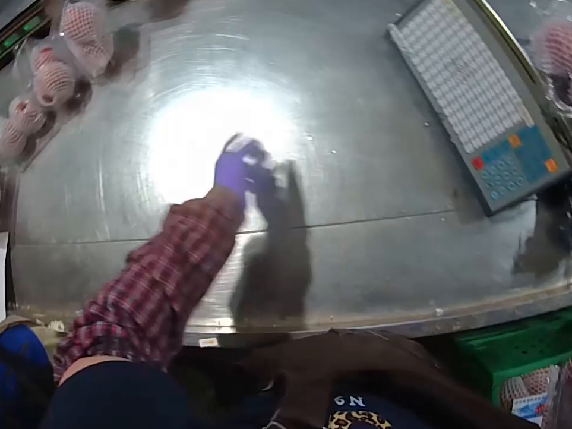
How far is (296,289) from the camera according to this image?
55.0 cm

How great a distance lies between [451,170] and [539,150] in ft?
0.50

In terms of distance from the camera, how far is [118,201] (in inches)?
24.15

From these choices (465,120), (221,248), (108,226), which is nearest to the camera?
(221,248)

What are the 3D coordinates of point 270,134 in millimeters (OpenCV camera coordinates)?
(-24, -128, 577)

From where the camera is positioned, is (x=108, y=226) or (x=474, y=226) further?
(x=108, y=226)

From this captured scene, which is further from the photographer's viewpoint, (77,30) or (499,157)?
(77,30)

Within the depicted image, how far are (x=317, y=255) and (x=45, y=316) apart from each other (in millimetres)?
589

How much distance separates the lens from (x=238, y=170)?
0.46m

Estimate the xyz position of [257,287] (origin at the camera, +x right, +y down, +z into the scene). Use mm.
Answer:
(-43, 114, 564)

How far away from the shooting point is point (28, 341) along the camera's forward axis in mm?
511

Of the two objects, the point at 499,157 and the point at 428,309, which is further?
the point at 428,309

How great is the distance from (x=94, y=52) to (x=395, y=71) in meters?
0.57

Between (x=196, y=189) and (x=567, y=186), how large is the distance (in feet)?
2.01

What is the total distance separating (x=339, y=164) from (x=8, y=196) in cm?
75.8

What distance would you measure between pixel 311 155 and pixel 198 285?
0.27 m

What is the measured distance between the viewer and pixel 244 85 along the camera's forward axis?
606 millimetres

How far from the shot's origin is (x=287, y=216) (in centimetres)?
55.4

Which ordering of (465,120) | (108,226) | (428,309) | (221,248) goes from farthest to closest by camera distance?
(108,226)
(428,309)
(465,120)
(221,248)

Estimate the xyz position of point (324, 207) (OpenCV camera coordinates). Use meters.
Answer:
(0.058, -0.010, 0.546)

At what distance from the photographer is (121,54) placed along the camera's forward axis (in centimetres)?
64.5

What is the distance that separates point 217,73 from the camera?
2.035ft

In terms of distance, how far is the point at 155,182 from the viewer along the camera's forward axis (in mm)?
605
